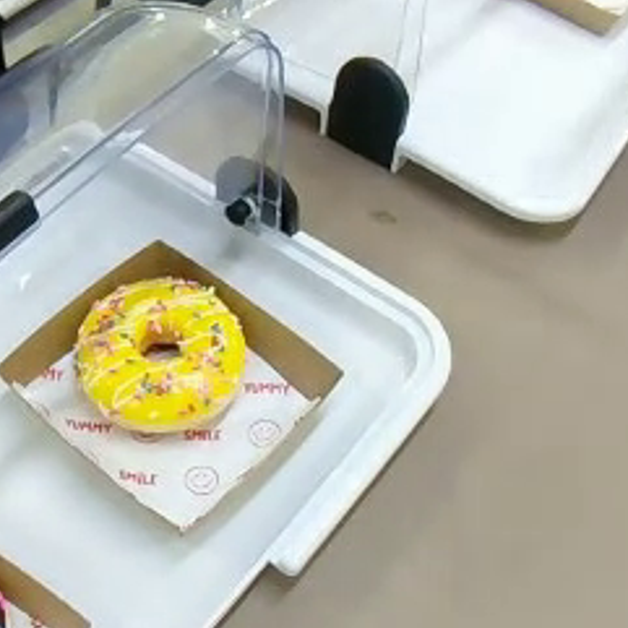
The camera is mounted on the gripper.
[request] Facing the same way as the lens, would the yellow donut be off to your right or left?
[a] right
[b] left
[reply] [b] left
[request] Suppose two grippers wait at opposite side edges of the image. Which one, left or right, has the longer reach to the yellow donut?
[a] left
[b] right
[reply] [b] right
